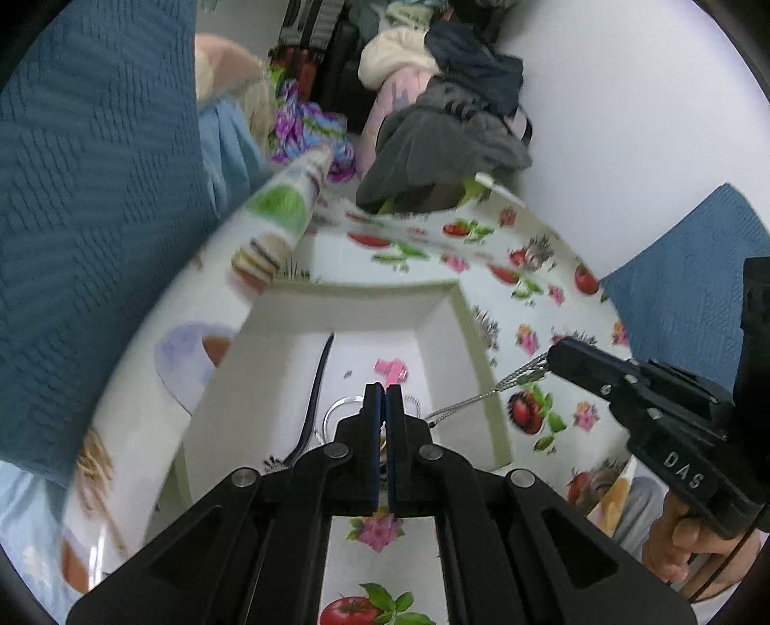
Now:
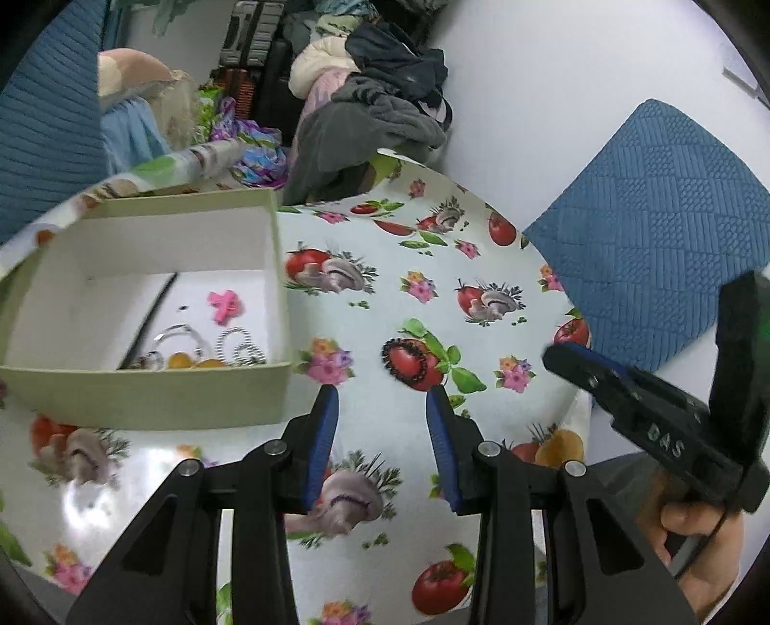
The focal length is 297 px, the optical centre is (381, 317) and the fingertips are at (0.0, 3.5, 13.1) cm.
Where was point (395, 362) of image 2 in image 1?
[515, 413]
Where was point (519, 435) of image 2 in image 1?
[583, 465]
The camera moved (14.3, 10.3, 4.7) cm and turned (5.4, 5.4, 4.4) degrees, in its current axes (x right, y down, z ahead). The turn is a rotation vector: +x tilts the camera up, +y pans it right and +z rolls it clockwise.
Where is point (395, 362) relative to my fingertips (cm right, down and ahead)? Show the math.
In image 1: (515, 413)
Lens distortion: too large to triangulate
Depth by eye ≈ 31.2 cm
Right of the camera = (x − centre x) × depth / focal length = (395 − 381) × 31.2 / 297 = 1.5 cm
Down from the camera = (y − centre y) × depth / focal length = (362 − 317) × 31.2 / 297 = 4.7 cm
From the fingertips = (right, down, depth) − fingertips = (1.5, 4.7, 31.2) − (0.0, 3.5, 13.1) = (1.5, 1.2, 18.1) cm
Between the fingers? no
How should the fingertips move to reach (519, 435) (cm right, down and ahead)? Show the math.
In image 1: (583, 465)
Lens distortion: too large to triangulate
Depth by eye ≈ 30.7 cm
Right of the camera ≈ 16.4 cm
Down from the camera ≈ 14.1 cm
From the fingertips = (right, down, depth) − fingertips = (16.4, 14.1, 30.7) − (0.0, 3.5, 13.1) = (16.4, 10.6, 17.6) cm
Between the fingers? no
